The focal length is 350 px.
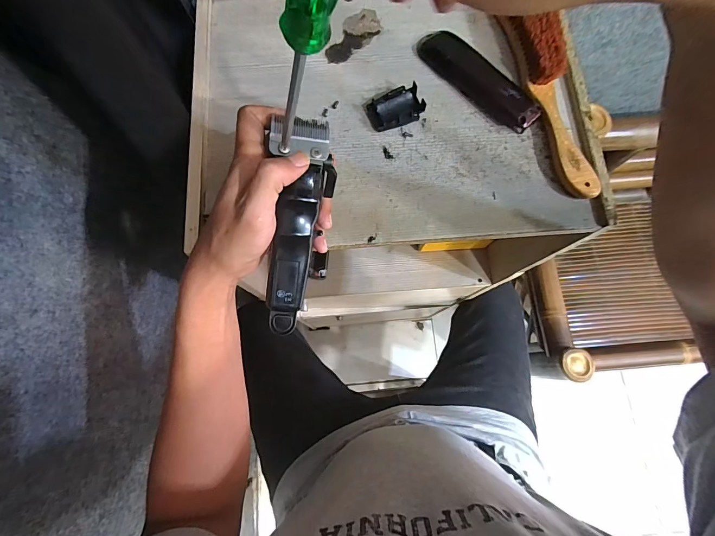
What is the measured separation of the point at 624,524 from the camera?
0.355 metres

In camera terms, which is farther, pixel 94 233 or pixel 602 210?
pixel 94 233

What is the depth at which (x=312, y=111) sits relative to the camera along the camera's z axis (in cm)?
36.0

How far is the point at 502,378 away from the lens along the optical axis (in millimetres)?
612

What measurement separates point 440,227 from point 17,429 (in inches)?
18.10

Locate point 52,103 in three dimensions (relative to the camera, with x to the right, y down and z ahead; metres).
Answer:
(-0.373, -0.201, 0.430)

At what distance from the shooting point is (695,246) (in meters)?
0.196

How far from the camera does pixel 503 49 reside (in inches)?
14.84

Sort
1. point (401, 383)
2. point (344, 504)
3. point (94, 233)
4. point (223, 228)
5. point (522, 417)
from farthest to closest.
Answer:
point (401, 383)
point (522, 417)
point (94, 233)
point (344, 504)
point (223, 228)

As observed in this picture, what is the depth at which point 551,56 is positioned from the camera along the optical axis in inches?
13.00

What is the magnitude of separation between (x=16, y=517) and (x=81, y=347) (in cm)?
17.5

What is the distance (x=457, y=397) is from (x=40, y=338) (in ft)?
1.888

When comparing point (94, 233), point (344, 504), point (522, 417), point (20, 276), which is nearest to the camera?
point (344, 504)

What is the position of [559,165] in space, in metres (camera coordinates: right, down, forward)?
(0.192, -0.098, 0.334)

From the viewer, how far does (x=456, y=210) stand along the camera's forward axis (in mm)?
335

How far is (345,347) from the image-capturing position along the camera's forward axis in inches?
46.45

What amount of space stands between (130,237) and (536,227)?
1.882 ft

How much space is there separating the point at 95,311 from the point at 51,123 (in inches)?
9.38

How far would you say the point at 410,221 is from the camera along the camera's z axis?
1.099 feet

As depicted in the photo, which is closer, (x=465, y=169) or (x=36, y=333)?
(x=465, y=169)

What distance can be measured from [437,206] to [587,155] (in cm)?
15.6

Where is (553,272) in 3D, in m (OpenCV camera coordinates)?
(0.432, 0.009, 0.777)

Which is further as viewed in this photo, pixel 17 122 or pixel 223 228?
pixel 17 122
